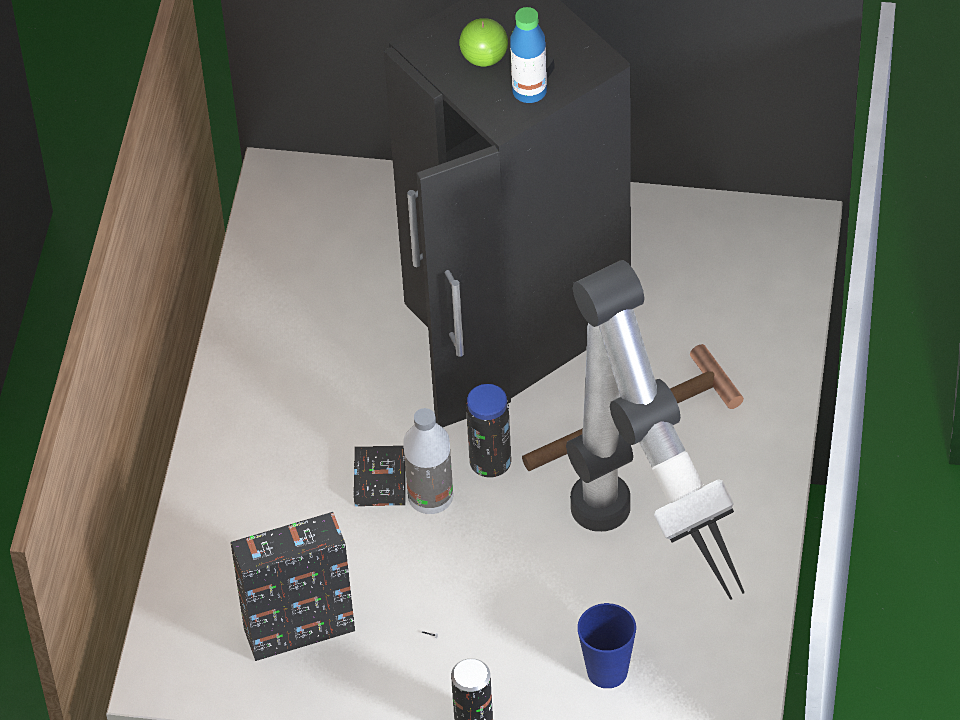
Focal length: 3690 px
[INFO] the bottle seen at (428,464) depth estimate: 519 cm
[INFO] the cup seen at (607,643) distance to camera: 511 cm
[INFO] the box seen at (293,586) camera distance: 504 cm
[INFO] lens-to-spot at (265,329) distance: 551 cm
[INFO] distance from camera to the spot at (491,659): 513 cm
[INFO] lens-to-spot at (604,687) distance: 510 cm
